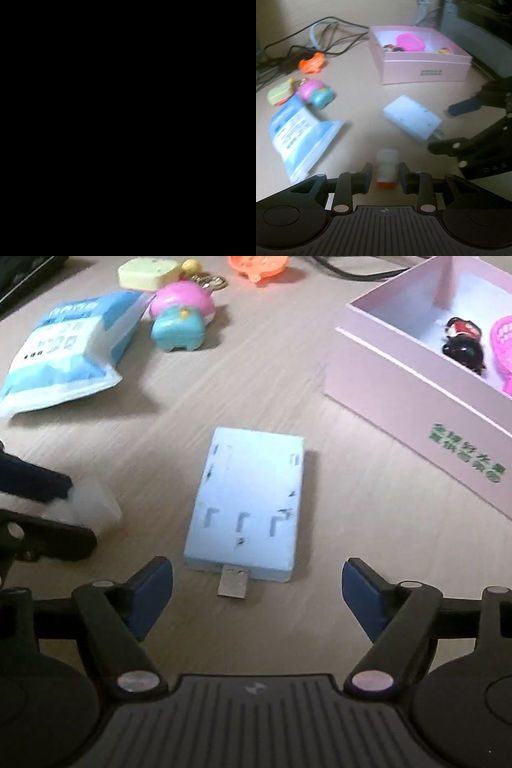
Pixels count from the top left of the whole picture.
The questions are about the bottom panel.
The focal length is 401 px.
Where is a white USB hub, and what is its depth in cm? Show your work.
Position in the image: (247, 501)
Endpoints: (193, 507), (298, 521)
Size in the image = sqrt((298 - 193)^2 + (521 - 507)^2) = 106 px
Real size ≈ 4.9 cm
Distance = focal length * real size / size in the image = 401 * 4.9 / 106 = 18.5 cm
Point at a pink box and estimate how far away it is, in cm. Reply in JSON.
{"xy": [480, 451], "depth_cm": 19.5}
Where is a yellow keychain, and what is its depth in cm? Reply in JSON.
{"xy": [146, 272], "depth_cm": 32.1}
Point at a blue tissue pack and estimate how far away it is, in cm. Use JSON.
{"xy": [71, 353], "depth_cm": 21.8}
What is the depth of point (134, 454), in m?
0.228
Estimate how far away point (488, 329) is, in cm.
30.8
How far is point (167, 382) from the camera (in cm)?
26.7
